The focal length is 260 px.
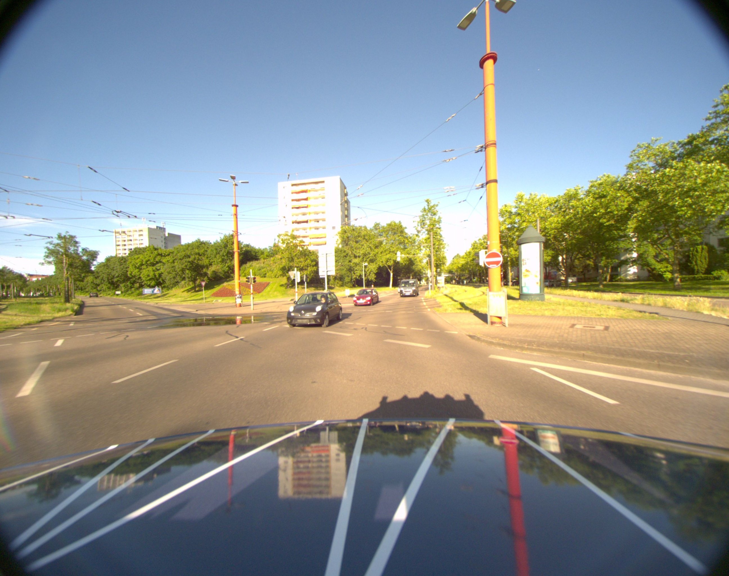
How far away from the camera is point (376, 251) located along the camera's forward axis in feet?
236

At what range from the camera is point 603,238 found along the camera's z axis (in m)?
36.2

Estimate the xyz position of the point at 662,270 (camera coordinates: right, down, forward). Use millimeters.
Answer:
(49949, -3366, 43142)

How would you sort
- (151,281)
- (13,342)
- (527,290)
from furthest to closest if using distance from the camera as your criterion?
(151,281), (527,290), (13,342)

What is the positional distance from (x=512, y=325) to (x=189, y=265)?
51.7 metres

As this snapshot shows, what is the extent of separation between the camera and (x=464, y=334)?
8607 mm

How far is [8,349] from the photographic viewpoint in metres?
8.28

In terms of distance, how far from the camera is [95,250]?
28.3 meters

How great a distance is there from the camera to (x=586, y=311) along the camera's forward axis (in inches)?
491

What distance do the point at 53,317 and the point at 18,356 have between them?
1705 cm

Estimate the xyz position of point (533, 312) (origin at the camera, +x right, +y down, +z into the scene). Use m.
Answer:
(8.57, 1.10, 13.11)

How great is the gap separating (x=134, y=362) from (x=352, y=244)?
69128mm

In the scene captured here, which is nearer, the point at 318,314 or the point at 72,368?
the point at 72,368

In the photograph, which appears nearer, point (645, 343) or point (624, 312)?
point (645, 343)

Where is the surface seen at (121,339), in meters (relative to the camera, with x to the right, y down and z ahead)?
(-9.30, 1.85, 9.74)

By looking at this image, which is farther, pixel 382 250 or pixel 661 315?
pixel 382 250

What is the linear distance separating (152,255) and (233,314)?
50957 mm

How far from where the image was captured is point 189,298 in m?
44.4

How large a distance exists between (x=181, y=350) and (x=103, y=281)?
102 metres

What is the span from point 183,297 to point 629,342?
56.1 m

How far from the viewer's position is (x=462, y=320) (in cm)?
1162

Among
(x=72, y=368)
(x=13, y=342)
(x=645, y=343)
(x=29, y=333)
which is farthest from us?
(x=29, y=333)

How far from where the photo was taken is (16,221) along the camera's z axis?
1219cm
